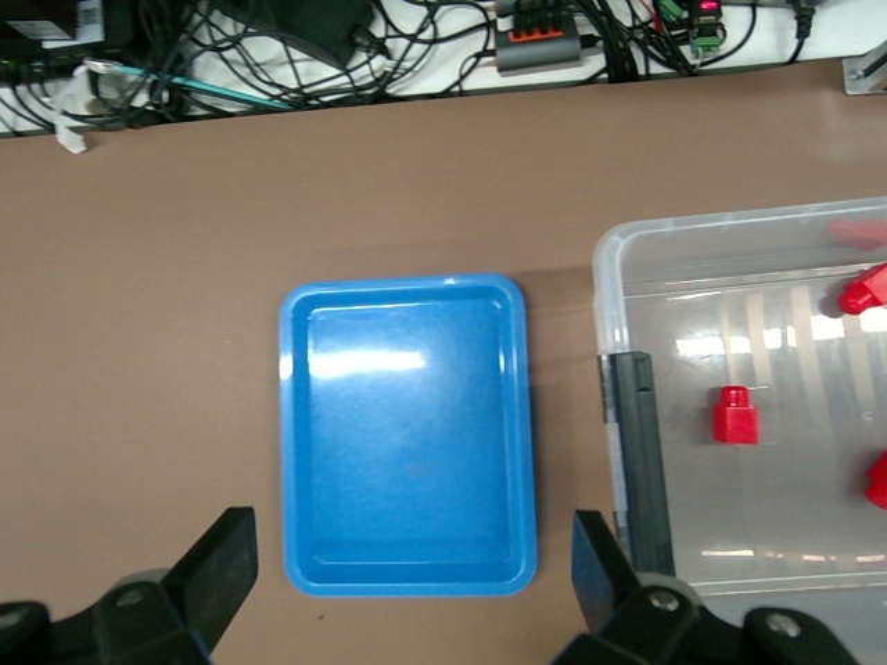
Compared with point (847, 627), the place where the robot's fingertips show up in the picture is higher.
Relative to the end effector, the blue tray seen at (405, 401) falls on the left.
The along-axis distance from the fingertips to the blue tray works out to 42.7 cm.
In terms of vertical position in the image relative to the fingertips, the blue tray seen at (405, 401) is further up.
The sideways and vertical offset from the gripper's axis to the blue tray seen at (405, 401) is 3.7 cm to the left and 4.4 cm down.
